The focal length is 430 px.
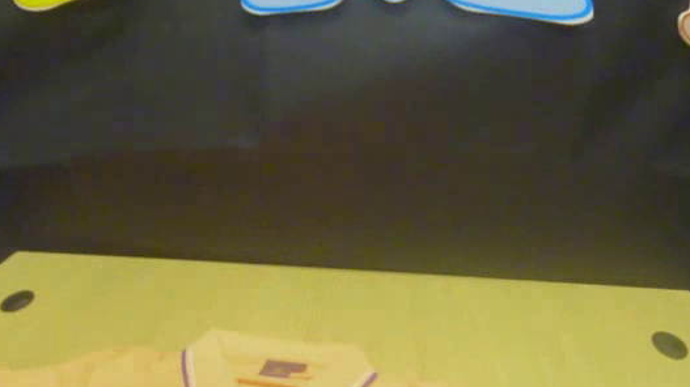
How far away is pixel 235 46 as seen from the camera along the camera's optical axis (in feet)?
1.385

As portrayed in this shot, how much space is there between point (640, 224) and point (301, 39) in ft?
1.558

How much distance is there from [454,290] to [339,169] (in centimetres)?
20.2

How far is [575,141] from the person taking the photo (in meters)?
0.422

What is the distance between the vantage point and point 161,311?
1.294 feet

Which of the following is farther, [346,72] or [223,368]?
[346,72]

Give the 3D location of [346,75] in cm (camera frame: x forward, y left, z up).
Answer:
(42.1, -0.3, 14.1)

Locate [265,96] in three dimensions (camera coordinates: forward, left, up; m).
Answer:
(0.436, 0.082, 0.122)

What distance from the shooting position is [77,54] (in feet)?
1.427

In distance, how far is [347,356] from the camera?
33.5cm

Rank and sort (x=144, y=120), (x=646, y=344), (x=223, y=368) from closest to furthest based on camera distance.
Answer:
(x=223, y=368) < (x=646, y=344) < (x=144, y=120)

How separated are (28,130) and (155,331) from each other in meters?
0.391

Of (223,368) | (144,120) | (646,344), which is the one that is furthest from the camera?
(144,120)

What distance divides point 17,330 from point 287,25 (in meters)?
0.474

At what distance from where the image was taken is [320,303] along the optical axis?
1.383 feet

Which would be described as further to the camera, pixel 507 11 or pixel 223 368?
pixel 507 11

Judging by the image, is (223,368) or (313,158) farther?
(313,158)

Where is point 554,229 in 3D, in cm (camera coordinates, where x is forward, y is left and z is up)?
(46.4, -25.4, -3.7)

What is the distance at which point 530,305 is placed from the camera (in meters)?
0.426

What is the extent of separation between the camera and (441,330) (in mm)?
381

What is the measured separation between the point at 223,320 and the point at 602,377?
15.01 inches

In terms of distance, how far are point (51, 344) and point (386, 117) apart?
1.434 ft

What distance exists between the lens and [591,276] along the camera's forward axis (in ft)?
1.591
